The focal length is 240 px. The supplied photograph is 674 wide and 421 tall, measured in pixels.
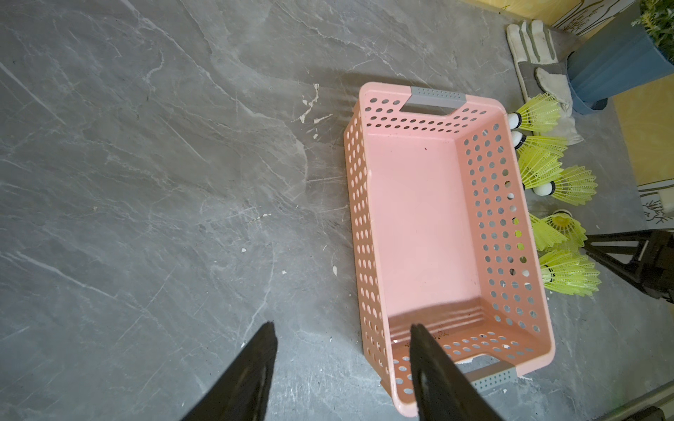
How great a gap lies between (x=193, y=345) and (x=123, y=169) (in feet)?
0.58

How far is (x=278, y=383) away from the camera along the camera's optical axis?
0.24 m

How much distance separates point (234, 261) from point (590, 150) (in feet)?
2.34

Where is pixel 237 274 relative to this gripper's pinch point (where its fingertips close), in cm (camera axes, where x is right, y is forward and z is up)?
(-10.8, 15.6, -2.0)

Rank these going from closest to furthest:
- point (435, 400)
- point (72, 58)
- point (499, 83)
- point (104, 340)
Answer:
point (435, 400)
point (104, 340)
point (72, 58)
point (499, 83)

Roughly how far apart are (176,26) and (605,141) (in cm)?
82.9

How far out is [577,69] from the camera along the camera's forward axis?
481mm

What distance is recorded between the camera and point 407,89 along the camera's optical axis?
0.858 ft

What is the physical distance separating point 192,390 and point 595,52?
2.636ft

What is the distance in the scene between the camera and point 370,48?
14.28 inches

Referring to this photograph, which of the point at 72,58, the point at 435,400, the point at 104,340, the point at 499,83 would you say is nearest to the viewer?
the point at 435,400

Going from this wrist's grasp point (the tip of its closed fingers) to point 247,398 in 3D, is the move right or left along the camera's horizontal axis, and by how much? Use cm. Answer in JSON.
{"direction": "left", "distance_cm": 2.7}

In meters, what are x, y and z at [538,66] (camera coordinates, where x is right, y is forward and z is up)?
(0.414, 0.487, 0.268)

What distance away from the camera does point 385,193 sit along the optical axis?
1.057 ft

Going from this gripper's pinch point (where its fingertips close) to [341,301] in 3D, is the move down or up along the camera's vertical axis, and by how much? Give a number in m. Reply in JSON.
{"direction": "down", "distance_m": 0.059}

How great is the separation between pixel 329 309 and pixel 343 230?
90mm

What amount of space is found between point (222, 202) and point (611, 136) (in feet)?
2.67

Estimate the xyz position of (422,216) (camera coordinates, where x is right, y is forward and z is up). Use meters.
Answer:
(0.119, 0.335, -0.016)

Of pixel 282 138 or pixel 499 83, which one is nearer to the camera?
pixel 282 138

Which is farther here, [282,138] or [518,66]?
[518,66]

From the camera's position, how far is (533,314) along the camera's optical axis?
282 mm

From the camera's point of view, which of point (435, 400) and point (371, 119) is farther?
point (371, 119)

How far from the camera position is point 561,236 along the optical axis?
1.114ft

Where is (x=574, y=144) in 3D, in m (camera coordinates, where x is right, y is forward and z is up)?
(0.488, 0.486, 0.115)

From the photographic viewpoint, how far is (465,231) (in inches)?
13.96

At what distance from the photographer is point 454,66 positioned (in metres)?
0.41

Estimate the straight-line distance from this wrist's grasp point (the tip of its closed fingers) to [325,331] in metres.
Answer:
0.19
